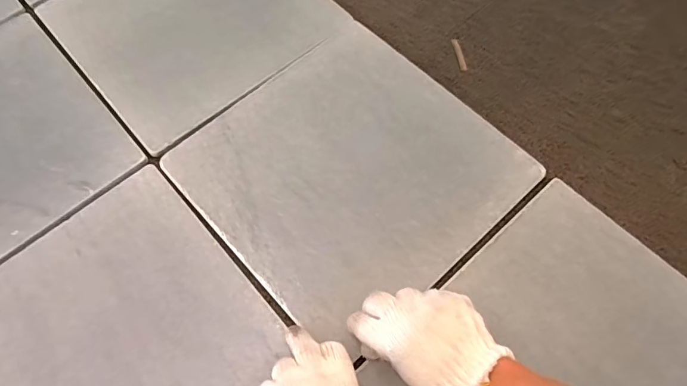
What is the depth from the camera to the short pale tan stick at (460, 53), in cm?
59.2
